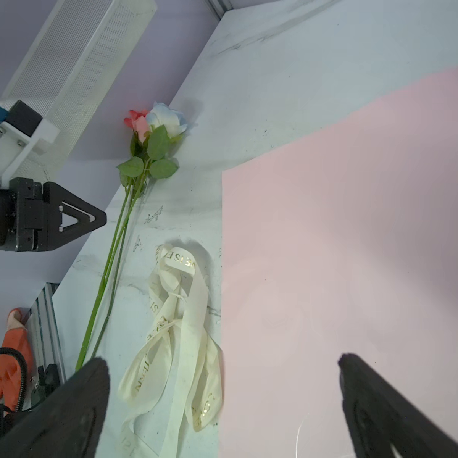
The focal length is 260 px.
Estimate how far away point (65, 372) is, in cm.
43.6
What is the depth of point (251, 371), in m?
0.248
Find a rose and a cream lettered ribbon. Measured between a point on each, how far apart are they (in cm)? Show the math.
Rose: at (164, 116), depth ≈ 46.2 cm
Cream lettered ribbon: at (195, 382), depth ≈ 26.9 cm
Difference across the image ≈ 34.2 cm
Depth difference = 46.2 - 26.9 = 19.3 cm
Straight-line distance = √(difference across the image² + depth difference²) = √(34.2² + 19.3²) = 39.3 cm
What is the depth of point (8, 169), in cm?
26.7
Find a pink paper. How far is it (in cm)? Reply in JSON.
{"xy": [406, 233], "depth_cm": 21.1}
